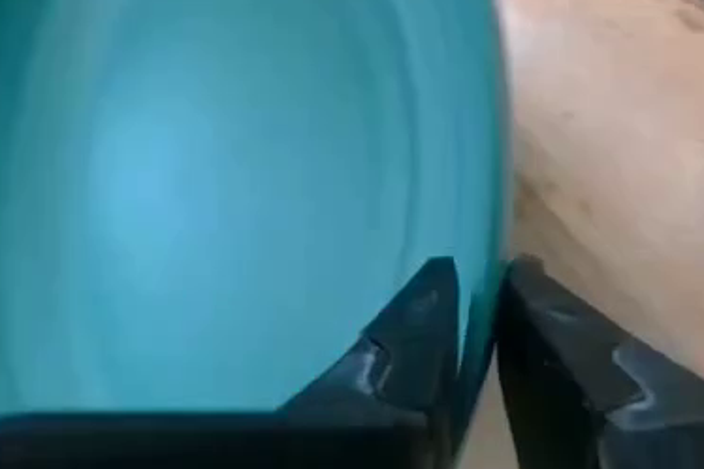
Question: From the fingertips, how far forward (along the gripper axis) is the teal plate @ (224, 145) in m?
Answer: 0.078

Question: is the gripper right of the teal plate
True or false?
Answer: true

